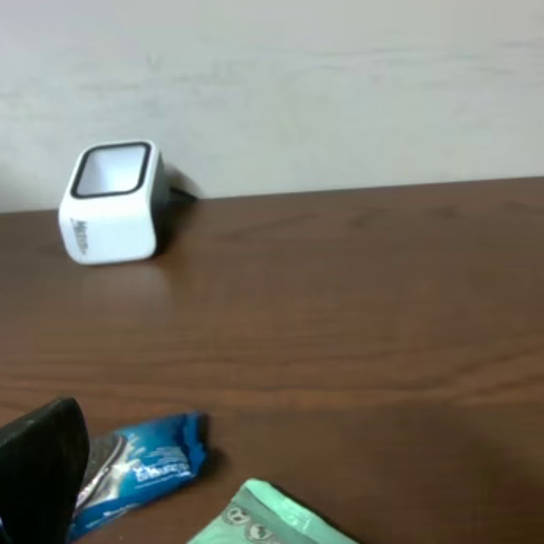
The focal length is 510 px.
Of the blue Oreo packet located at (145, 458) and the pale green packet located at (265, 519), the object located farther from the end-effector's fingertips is the blue Oreo packet.
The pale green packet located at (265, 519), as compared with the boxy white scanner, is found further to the right in the image.
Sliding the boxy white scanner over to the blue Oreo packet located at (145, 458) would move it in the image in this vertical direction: down.
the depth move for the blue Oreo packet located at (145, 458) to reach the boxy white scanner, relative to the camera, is farther
